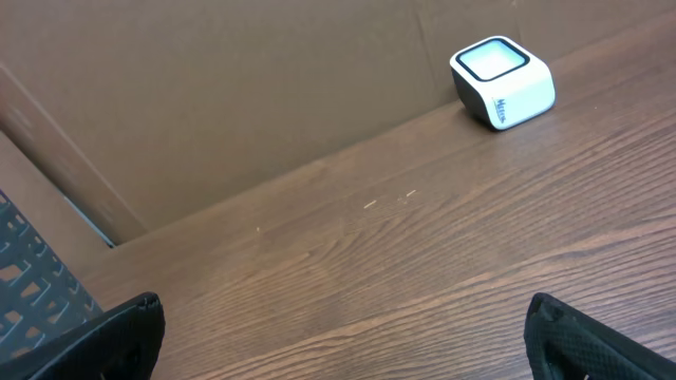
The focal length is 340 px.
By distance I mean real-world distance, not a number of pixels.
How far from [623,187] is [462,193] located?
0.142 m

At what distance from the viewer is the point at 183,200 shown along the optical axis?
0.672 metres

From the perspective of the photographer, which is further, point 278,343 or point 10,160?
point 10,160

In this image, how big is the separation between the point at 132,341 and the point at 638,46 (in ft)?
2.223

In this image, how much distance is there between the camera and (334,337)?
29.7 cm

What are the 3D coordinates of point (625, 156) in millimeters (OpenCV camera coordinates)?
(276, -33, 328)

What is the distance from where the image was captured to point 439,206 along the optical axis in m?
0.382

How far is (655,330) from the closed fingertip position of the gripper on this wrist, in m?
0.225

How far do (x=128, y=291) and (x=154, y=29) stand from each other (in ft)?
1.325

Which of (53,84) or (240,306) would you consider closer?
(240,306)

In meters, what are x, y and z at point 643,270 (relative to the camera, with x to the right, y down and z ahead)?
(0.211, 0.055, 0.235)

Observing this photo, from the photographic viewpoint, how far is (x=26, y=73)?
0.548 m

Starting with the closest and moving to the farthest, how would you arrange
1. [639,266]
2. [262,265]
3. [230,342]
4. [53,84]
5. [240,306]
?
1. [639,266]
2. [230,342]
3. [240,306]
4. [262,265]
5. [53,84]

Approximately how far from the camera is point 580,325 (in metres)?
0.069

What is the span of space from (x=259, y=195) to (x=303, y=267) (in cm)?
25.1

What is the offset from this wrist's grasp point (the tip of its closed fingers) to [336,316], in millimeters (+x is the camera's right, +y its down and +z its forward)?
(-2, 81, 219)

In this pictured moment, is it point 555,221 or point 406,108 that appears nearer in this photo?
point 555,221

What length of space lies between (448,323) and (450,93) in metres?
0.438

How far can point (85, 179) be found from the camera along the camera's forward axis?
0.644 metres

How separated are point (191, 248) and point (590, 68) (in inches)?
26.12

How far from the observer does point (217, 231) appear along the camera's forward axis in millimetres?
559

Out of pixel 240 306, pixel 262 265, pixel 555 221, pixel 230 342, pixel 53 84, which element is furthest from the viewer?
pixel 53 84

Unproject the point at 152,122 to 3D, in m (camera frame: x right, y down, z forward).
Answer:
(-0.327, -0.119, 0.595)

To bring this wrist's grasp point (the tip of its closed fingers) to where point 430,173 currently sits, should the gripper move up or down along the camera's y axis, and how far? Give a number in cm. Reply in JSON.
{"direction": "up", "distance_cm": 5.6}

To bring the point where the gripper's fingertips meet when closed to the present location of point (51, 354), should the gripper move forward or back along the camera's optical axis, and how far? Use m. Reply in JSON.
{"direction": "back", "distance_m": 0.033}

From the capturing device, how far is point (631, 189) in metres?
0.295

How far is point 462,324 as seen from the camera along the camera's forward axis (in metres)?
0.258
